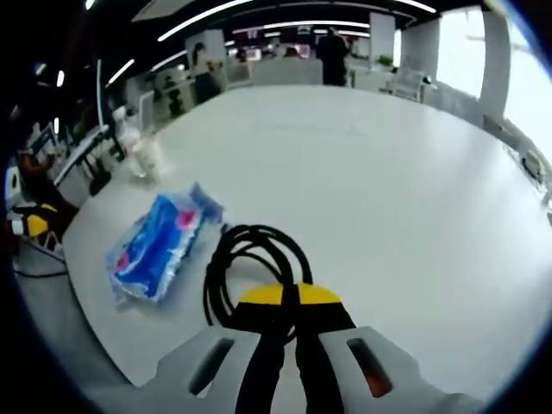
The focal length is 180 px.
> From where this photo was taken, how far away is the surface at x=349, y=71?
216.7 centimetres
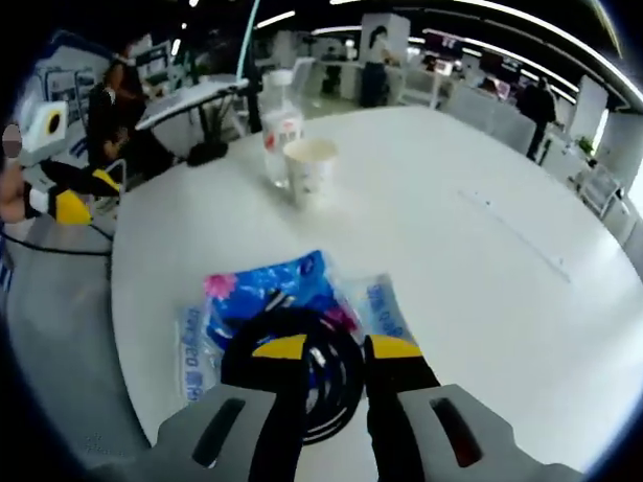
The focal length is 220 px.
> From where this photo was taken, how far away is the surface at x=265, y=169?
37.5 centimetres
